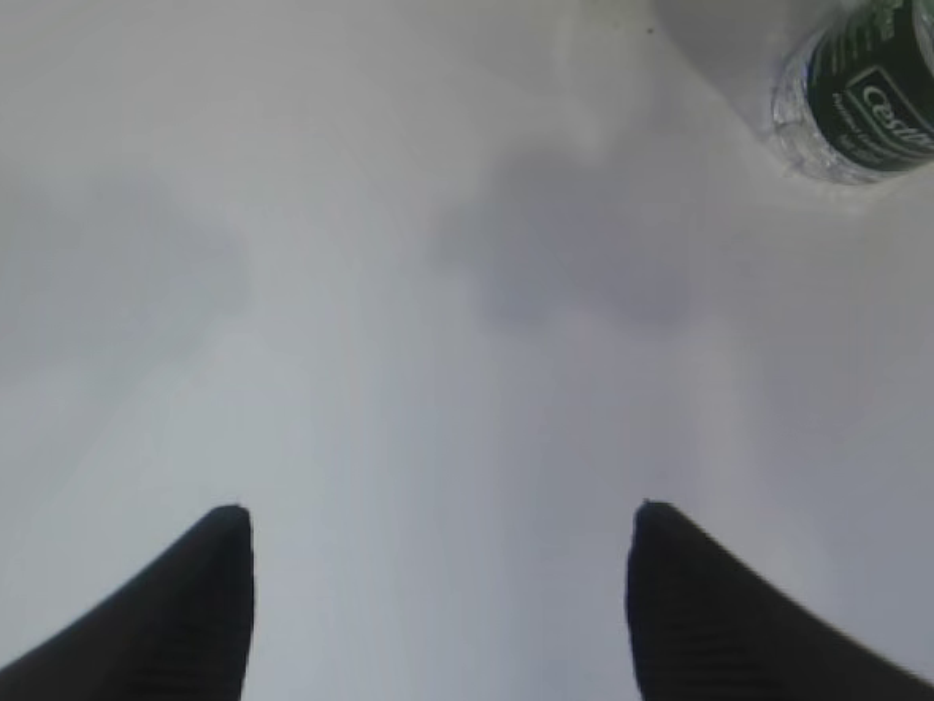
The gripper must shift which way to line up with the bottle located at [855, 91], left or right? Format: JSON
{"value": "right"}

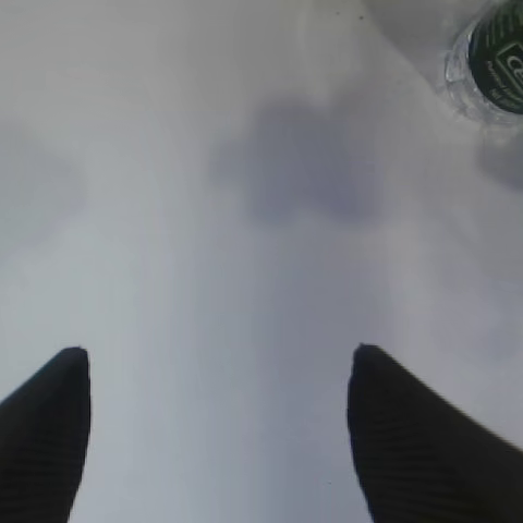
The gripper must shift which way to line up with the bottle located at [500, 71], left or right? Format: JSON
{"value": "right"}

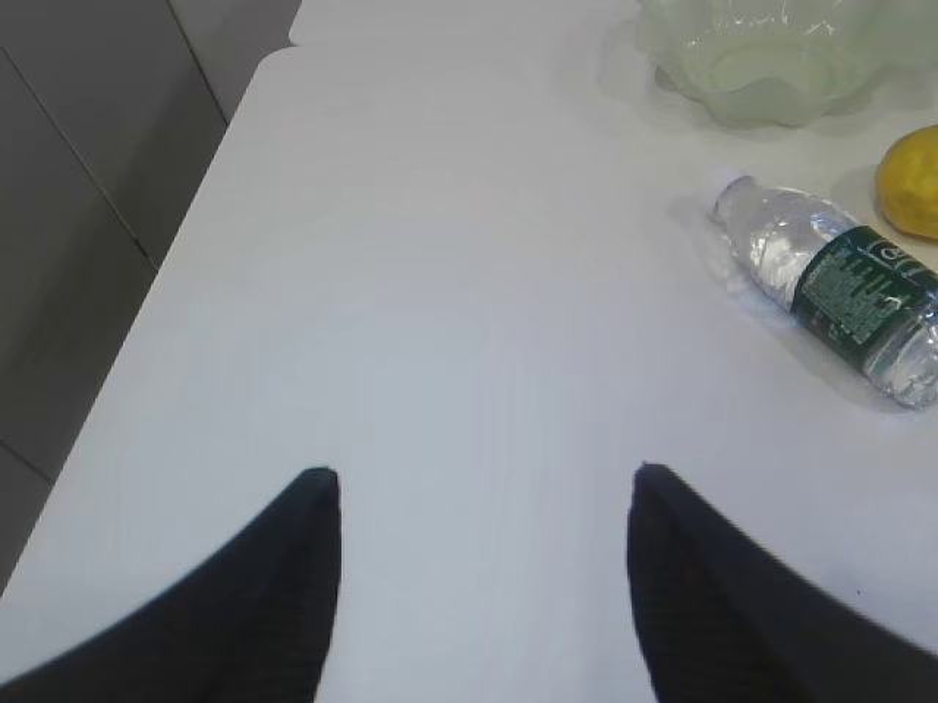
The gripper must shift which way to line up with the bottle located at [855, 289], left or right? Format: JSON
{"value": "right"}

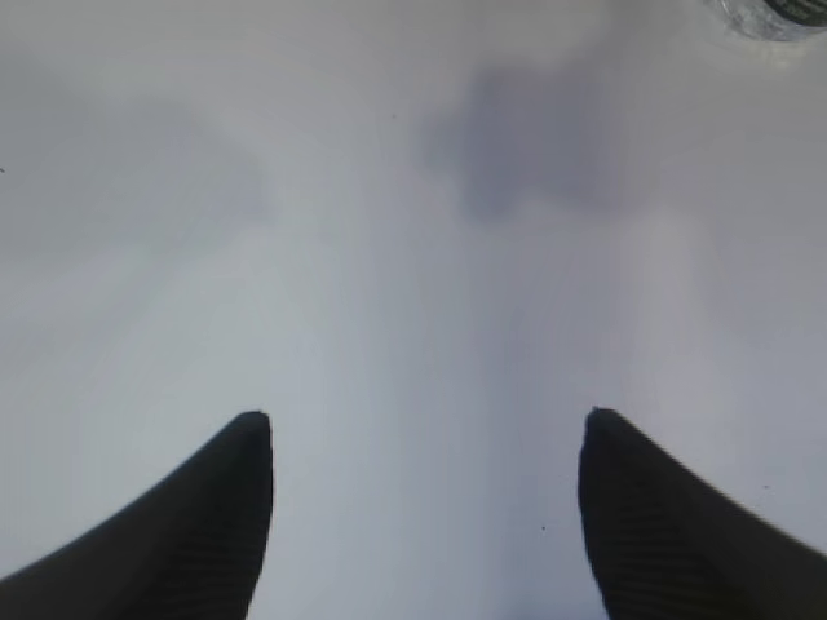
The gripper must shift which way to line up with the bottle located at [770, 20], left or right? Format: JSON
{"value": "right"}

